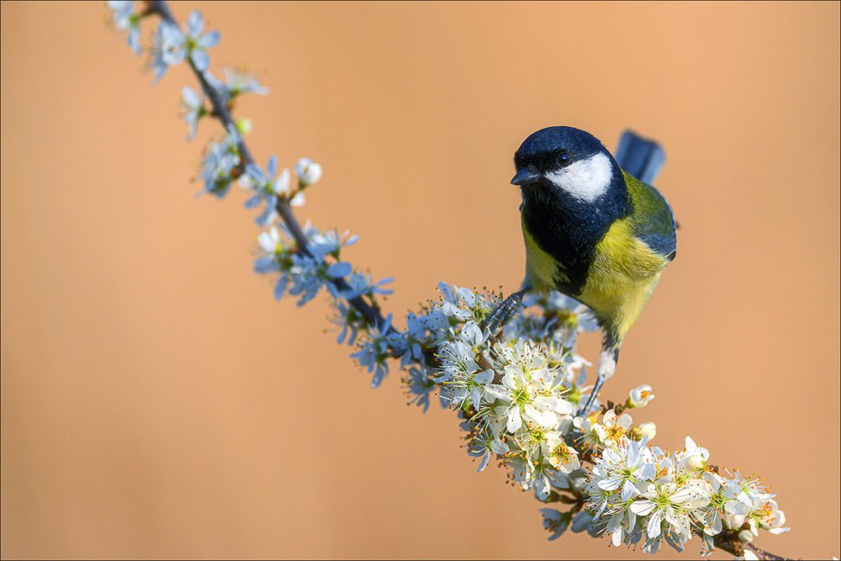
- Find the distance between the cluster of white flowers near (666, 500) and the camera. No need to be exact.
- 20 centimeters
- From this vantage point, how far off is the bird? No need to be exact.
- 26 centimeters
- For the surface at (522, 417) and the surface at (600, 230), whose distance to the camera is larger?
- the surface at (600, 230)
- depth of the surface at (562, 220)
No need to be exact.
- 26 centimeters
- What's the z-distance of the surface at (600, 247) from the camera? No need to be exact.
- 26 centimeters
